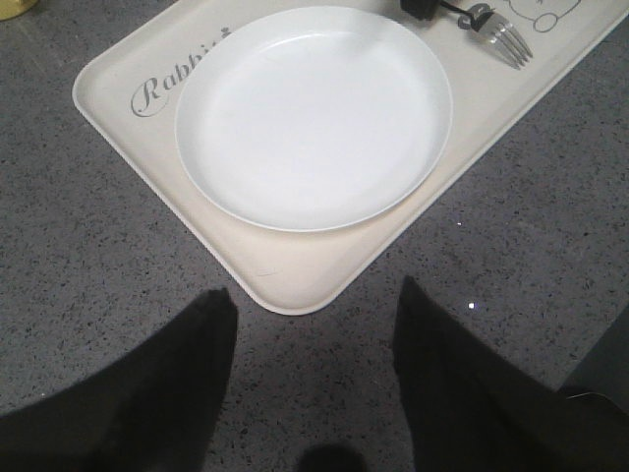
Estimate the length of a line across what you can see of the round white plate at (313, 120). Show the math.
Actual size ≈ 18.5 cm
Opposite edges: (176, 118), (450, 118)
Size in pixels = 450 - 176 = 274 px
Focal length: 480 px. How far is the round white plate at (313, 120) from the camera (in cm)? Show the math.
Distance from the camera = focal length × actual size / size in pixels = 480 × 18.5 / 274 = 32.4 cm
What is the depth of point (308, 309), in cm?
27.4
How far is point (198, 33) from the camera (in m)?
0.394
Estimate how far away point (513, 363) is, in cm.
25.6
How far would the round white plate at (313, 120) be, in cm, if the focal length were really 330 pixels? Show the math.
Distance from the camera = focal length × actual size / size in pixels = 330 × 18.5 / 274 = 22.3 cm
